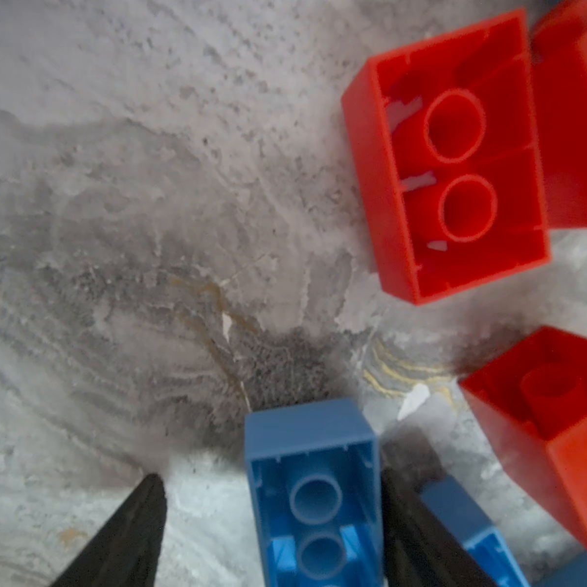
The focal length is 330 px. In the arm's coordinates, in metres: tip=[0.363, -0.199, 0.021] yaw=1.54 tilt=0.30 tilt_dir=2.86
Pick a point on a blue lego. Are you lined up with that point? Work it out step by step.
Blue lego: pixel (313, 445)
Going straight down, the gripper lands at: (265, 493)
Gap right in the image ≈ 0.010 m
Gap up in the image ≈ 0.022 m
Image right, in the arm's axes = (cos(yaw), sin(yaw)) = (cos(1.54), sin(1.54)) = (0.031, 1.000)
Image up, in the arm's axes = (-sin(yaw), cos(yaw)) = (-1.000, 0.031)
Move = gap right · image right + gap up · image up = 0.010 · (0.031, 1.000) + 0.022 · (-1.000, 0.031) = (-0.022, 0.011) m
Goal = tip + move = (0.363, -0.199) + (-0.022, 0.011) = (0.341, -0.188) m
Distance to move = √((-0.022)² + 0.011²) = 0.025 m
Lined up (within 0.02 m)? 0.025 ≥ 0.02, so no
